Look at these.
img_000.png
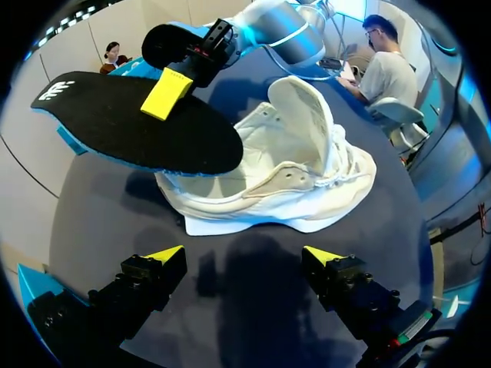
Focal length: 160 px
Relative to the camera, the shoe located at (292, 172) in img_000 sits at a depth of 4.5 inches.
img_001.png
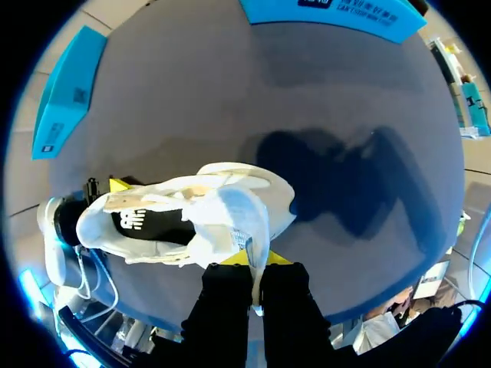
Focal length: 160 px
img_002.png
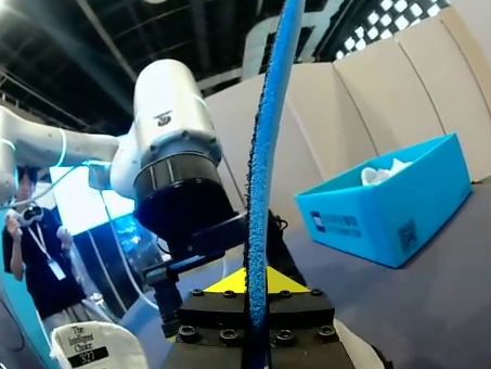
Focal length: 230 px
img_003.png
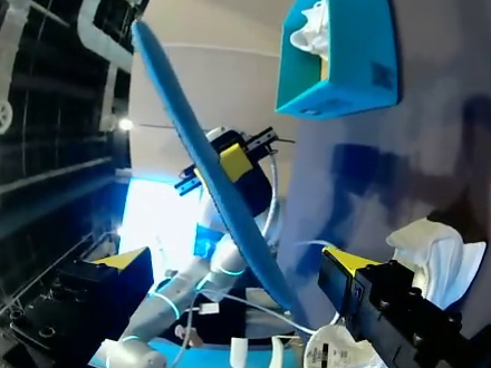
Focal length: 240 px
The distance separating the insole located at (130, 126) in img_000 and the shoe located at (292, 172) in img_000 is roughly 4.6 inches.
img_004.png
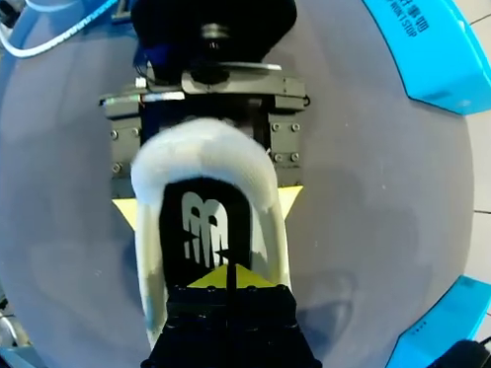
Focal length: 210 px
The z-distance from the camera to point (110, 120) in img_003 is 186.8 inches.
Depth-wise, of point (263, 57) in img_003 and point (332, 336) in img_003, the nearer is point (332, 336) in img_003.
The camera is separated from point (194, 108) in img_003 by 70.1 inches.
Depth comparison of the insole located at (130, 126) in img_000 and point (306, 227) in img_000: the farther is point (306, 227) in img_000.
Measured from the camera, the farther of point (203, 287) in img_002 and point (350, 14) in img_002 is point (350, 14) in img_002.
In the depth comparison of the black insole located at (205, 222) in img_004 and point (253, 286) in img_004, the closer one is point (253, 286) in img_004.
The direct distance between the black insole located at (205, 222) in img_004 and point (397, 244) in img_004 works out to 9.6 inches.
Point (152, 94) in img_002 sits 10.0 inches from the camera.
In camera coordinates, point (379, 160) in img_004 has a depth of 7.8 inches.
